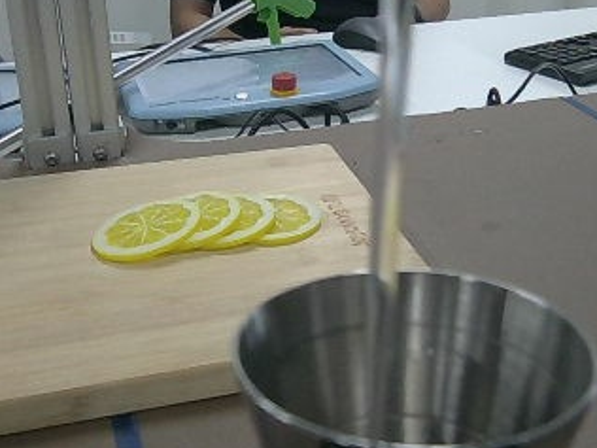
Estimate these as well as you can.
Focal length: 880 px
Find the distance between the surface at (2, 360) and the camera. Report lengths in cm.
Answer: 38.3
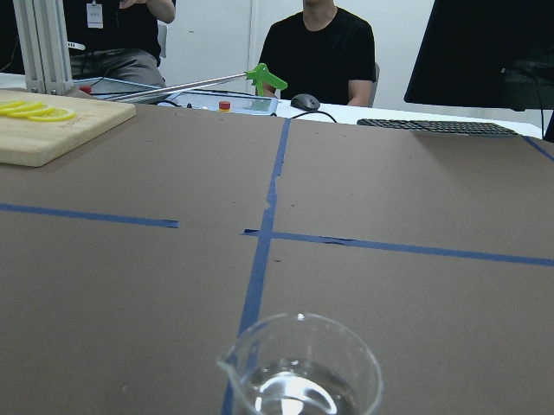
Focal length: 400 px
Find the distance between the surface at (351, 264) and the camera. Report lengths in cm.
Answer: 29.8
